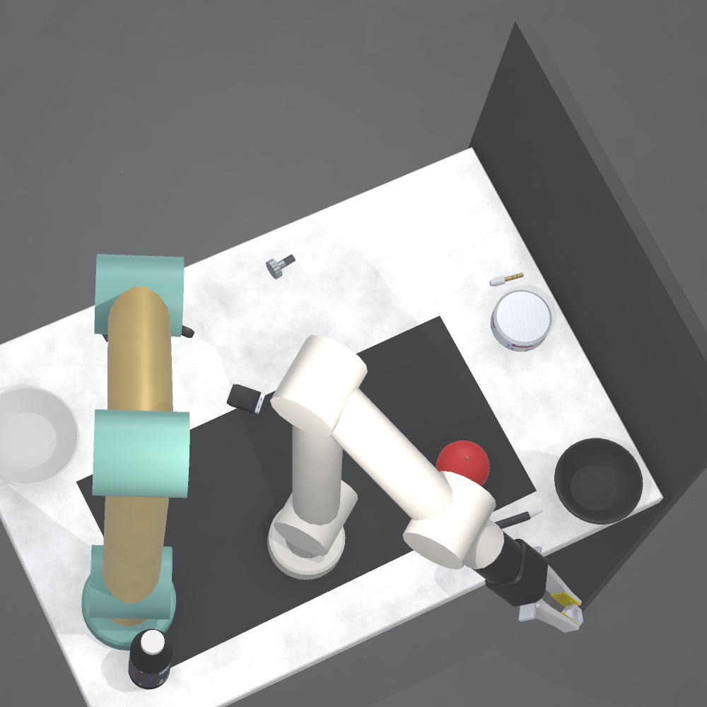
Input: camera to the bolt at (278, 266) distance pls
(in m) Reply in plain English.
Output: Close to 3.41 m.
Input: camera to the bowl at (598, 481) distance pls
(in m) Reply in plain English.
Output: Close to 3.38 m.
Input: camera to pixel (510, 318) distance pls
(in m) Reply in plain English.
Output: Close to 3.41 m.
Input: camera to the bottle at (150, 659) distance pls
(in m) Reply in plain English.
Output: Close to 3.08 m.
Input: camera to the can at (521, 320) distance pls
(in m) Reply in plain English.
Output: Close to 3.41 m.
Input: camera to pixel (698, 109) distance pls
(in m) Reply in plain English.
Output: Close to 4.40 m.
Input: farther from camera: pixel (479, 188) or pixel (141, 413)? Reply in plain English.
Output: That's pixel (479, 188).
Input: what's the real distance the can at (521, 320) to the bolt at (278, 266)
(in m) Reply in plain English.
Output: Straight line: 0.36 m.
